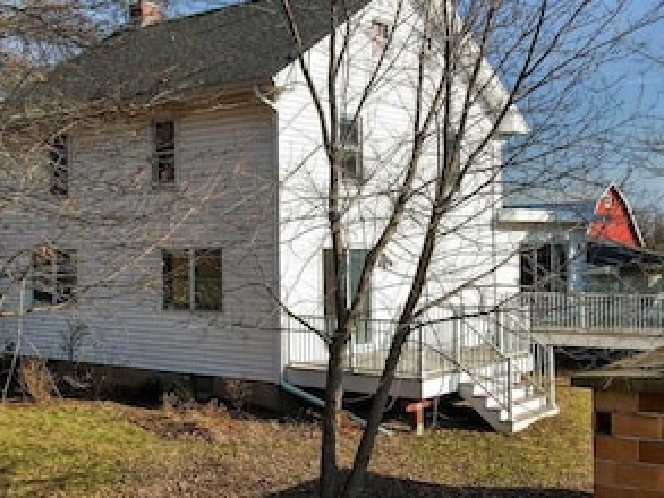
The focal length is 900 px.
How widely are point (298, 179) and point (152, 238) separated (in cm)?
436

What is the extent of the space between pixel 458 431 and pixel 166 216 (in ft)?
16.8

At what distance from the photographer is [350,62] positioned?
710cm

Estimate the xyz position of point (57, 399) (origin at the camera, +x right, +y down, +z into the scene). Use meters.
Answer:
(-4.01, 2.23, 13.74)

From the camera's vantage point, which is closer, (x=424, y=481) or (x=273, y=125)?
(x=424, y=481)

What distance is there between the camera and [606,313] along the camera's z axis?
1656cm

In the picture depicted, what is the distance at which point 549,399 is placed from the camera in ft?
40.1

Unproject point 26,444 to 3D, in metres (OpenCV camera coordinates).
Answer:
(-3.33, 2.16, 10.27)

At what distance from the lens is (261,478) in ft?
29.3

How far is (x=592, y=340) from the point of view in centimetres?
1647

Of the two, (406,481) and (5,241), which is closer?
(406,481)

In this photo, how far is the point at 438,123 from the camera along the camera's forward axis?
645 centimetres

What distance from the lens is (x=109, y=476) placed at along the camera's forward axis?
898 centimetres

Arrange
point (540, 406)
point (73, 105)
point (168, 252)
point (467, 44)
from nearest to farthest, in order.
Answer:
point (467, 44) < point (73, 105) < point (540, 406) < point (168, 252)

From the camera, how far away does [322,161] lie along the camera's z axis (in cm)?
1341

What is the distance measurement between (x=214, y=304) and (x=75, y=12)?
7.16m

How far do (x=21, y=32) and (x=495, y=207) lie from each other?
3765mm

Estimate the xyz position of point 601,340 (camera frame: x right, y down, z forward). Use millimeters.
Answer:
(5043, 1717, 16375)

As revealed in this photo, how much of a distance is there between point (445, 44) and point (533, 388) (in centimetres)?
735

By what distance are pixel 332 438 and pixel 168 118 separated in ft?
28.6

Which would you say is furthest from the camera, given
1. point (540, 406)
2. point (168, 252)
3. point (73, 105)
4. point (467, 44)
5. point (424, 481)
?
point (168, 252)

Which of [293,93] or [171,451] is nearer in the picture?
[171,451]

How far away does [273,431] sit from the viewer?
11762 millimetres
